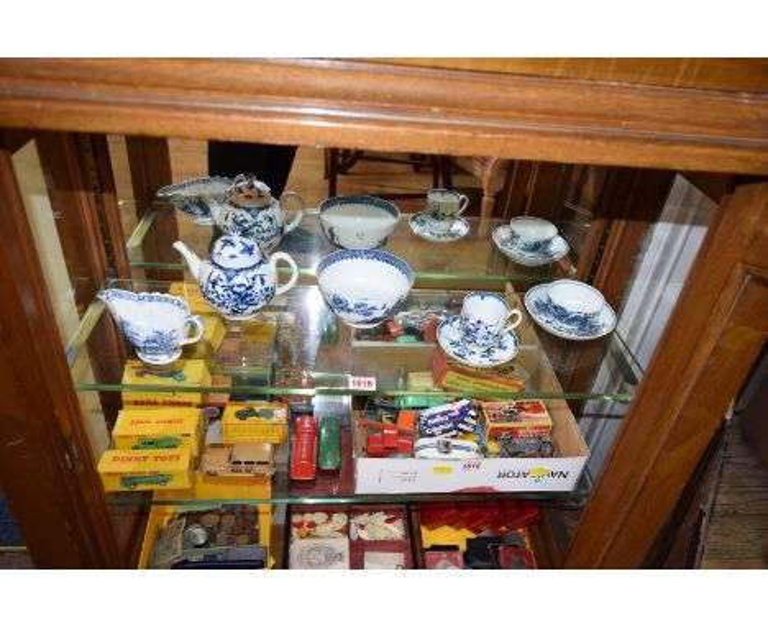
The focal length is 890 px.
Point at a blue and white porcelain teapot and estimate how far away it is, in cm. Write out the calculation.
Pixel: (238, 276)
Opposite edges: (174, 247), (292, 286)
Apparent span = √((292 − 174)² + (286 − 247)²) = 124 px
True span ≈ 15.0 cm
Distance = focal length × true span / apparent span = 890 × 15.0 / 124 = 107.7 cm
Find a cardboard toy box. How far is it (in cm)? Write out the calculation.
Pixel: (478, 468)
Opposite edges: (355, 478), (588, 457)
Apparent span = √((588 − 355)² + (478 − 457)²) = 234 px
True span ≈ 30.3 cm
Distance = focal length × true span / apparent span = 890 × 30.3 / 234 = 115.2 cm
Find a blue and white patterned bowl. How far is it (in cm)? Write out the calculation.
Pixel: (365, 286)
Opposite edges: (317, 279), (409, 291)
Apparent span = √((409 − 317)² + (291 − 279)²) = 93 px
True span ≈ 11.9 cm
Distance = focal length × true span / apparent span = 890 × 11.9 / 93 = 113.9 cm
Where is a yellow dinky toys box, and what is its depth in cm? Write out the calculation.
Pixel: (146, 470)
Opposite edges: (99, 471), (189, 466)
Apparent span = √((189 − 99)² + (471 − 466)²) = 90 px
True span ≈ 11.4 cm
Distance = focal length × true span / apparent span = 890 × 11.4 / 90 = 112.7 cm
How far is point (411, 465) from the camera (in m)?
1.138
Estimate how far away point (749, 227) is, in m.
0.872
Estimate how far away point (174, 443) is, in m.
1.153
